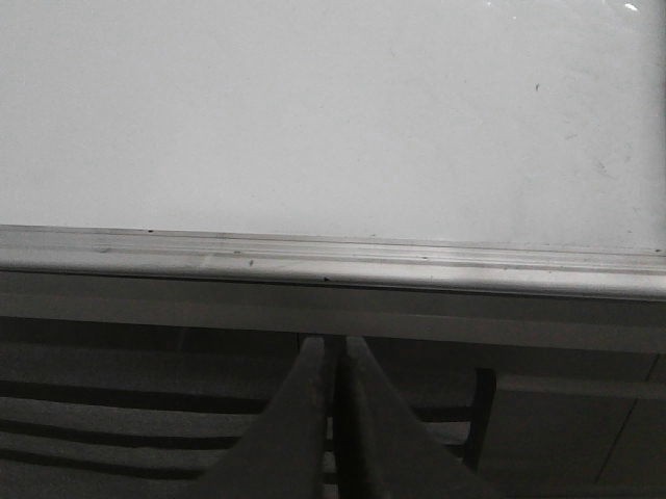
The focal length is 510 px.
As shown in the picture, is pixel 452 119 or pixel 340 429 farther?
pixel 452 119

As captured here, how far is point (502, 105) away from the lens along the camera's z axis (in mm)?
221

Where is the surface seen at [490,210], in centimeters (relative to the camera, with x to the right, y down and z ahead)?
(6.7, -0.8, 21.9)

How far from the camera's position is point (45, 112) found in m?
0.242

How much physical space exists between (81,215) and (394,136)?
148mm

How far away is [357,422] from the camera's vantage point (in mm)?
80

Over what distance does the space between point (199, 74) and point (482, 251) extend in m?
0.149

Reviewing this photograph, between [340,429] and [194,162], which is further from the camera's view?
[194,162]

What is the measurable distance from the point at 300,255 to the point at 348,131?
0.059 meters

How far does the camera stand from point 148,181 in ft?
0.775

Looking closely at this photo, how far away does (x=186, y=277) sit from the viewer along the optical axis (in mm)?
224

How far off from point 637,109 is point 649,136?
0.012 metres

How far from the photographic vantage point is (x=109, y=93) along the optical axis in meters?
0.240

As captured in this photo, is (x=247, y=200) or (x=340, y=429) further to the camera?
(x=247, y=200)

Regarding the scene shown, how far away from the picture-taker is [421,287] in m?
0.218

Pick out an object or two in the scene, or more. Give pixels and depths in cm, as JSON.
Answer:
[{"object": "ledge", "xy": [333, 263], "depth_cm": 22.6}]

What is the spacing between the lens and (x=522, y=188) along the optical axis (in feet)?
0.716

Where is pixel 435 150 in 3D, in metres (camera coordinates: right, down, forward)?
(0.044, -0.034, 0.223)
